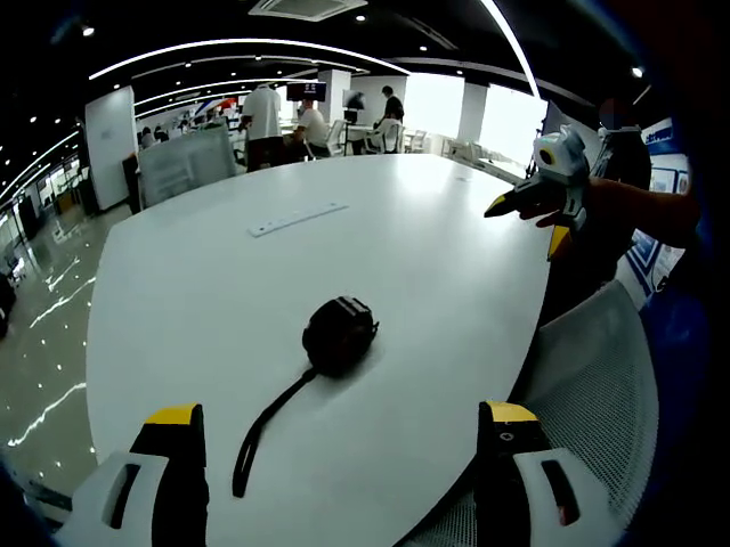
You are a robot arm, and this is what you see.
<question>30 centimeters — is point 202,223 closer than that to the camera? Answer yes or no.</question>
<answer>No</answer>
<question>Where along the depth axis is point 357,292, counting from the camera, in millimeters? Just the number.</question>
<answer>396</answer>
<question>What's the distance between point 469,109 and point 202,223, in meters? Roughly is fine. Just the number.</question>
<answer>5.77</answer>
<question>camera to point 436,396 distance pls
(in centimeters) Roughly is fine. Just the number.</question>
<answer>26</answer>
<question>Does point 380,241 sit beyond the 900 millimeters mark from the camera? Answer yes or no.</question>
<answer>No</answer>
